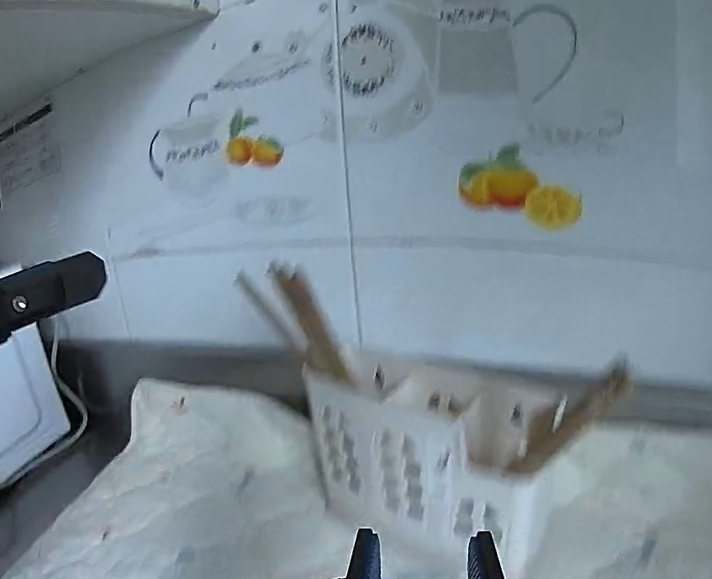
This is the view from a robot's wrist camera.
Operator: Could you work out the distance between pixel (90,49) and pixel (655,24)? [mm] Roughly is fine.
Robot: 514 mm
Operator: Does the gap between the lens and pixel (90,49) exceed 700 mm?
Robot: no
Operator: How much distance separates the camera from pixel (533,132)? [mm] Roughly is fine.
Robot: 382 mm
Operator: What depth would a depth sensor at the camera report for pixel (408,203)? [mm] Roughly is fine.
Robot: 440 mm
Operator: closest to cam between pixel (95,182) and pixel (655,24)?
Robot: pixel (655,24)
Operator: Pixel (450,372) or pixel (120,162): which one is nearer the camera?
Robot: pixel (450,372)
